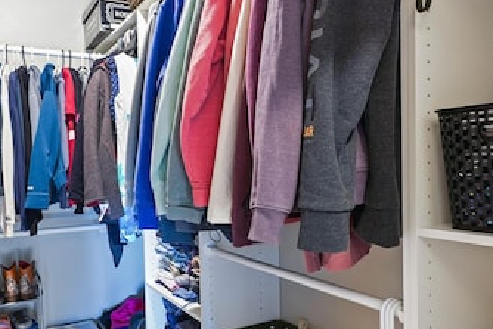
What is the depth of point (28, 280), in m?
2.442
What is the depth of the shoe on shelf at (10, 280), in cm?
239.8
